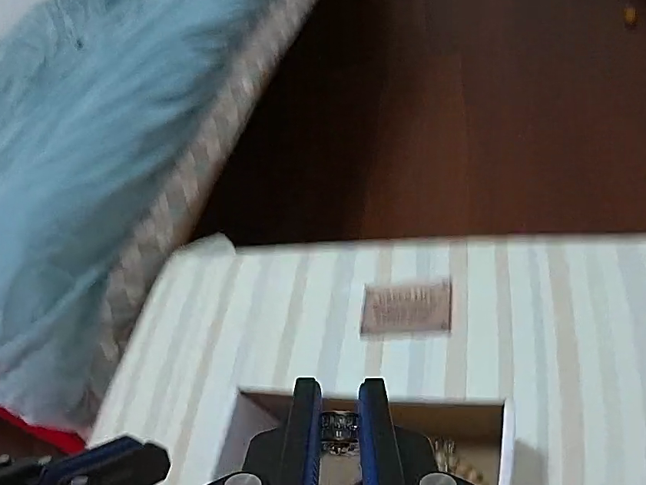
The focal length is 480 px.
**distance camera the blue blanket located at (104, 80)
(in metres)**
It's about 0.666 metres away.

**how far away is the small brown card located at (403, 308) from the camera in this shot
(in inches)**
The camera is 15.0 inches from the small brown card located at (403, 308).

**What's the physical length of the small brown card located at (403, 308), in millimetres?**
close to 73 millimetres

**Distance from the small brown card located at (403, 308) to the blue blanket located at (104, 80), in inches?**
Just about 24.6 inches.

